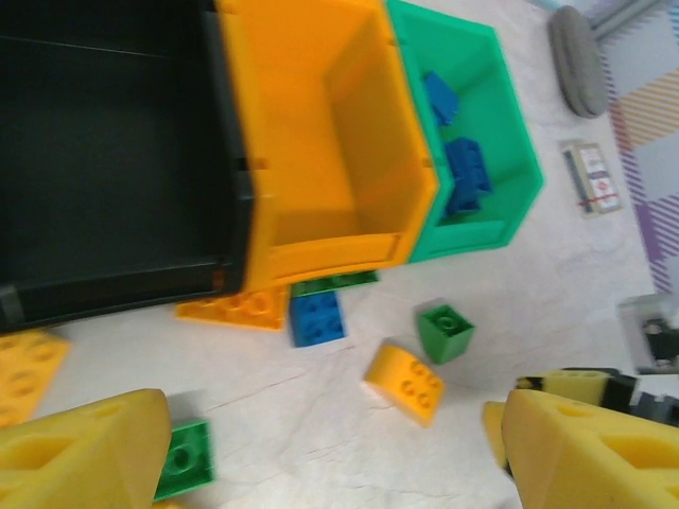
<question>Which should be considered farther from the gripper's fingertips, the orange lego @ column 397, row 375 or the green lego @ column 447, row 333?</question>
<answer>The green lego</answer>
<question>To bring the green lego @ column 447, row 333 to the blue lego @ column 316, row 323, should the robot move it toward the left or the right side of the image?</question>
<answer>Left</answer>
